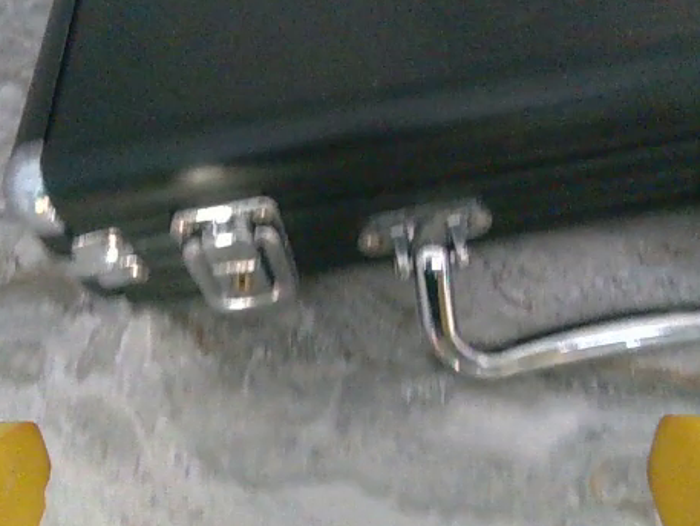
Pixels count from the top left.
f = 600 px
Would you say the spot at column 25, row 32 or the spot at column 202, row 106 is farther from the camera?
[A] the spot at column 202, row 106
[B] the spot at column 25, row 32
B
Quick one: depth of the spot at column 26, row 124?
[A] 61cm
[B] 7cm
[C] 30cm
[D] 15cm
D
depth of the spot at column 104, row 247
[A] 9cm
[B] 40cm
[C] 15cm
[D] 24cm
C
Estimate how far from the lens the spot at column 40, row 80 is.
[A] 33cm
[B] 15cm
B
